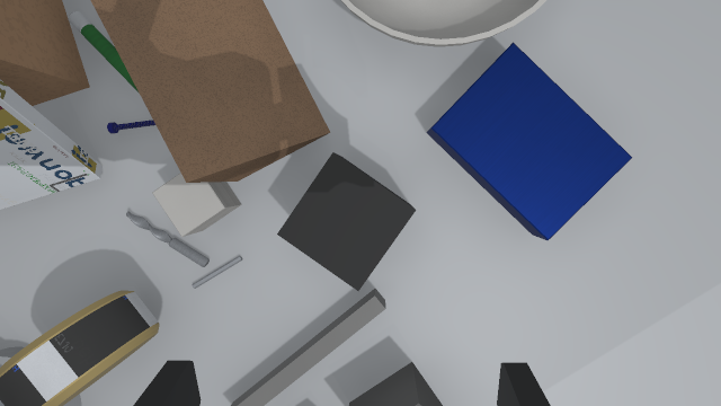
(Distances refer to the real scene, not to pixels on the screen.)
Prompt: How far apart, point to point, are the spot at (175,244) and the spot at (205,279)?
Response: 32 mm

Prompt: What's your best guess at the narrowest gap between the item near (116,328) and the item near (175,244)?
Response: 36 mm

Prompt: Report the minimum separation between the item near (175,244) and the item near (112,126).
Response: 54 mm

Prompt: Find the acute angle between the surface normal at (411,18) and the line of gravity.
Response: 37 degrees

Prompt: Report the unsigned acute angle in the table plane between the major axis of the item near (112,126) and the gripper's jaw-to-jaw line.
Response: 6 degrees

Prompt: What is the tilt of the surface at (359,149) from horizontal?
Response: 0 degrees

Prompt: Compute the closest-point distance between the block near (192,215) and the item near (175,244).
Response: 14 mm

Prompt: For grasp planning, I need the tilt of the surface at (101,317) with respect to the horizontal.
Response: 64 degrees

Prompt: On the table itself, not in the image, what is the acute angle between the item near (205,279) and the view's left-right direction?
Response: 31 degrees

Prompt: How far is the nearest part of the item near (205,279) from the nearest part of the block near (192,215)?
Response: 28 mm

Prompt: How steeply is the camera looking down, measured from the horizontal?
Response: 86 degrees

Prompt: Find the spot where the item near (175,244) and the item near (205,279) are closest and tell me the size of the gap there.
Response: 6 mm

